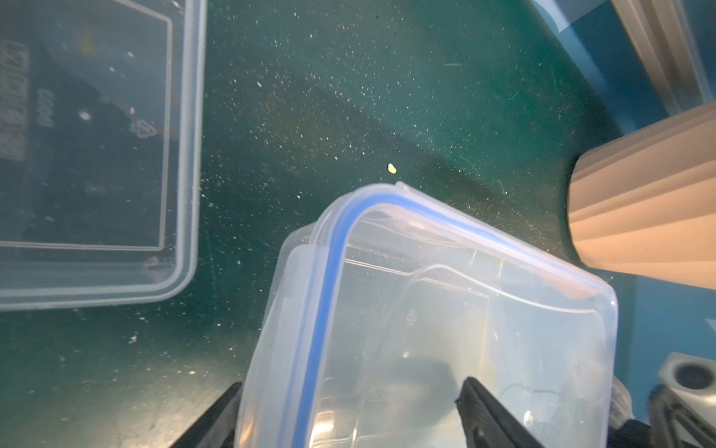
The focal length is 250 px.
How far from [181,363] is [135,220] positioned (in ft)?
0.222

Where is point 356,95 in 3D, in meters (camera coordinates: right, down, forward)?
(0.002, -0.094, 0.169)

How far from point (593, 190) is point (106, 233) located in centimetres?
42.9

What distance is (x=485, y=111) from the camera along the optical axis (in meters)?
0.236

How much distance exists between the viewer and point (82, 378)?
0.351ft

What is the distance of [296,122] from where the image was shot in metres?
0.150

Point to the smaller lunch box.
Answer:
(194, 155)

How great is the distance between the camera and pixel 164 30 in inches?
4.69

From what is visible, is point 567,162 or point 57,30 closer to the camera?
point 57,30

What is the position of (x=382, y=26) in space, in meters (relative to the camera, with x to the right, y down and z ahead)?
(0.021, -0.145, 0.179)

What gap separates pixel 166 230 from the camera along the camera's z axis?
4.74 inches

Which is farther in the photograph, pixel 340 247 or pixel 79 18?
pixel 79 18

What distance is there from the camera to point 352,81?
0.168 meters

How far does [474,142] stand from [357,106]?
0.404 feet

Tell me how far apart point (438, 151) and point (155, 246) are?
0.200 metres

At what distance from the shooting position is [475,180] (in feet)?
0.754

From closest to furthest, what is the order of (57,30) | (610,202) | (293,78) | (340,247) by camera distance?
(340,247) < (57,30) < (293,78) < (610,202)

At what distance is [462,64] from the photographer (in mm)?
220
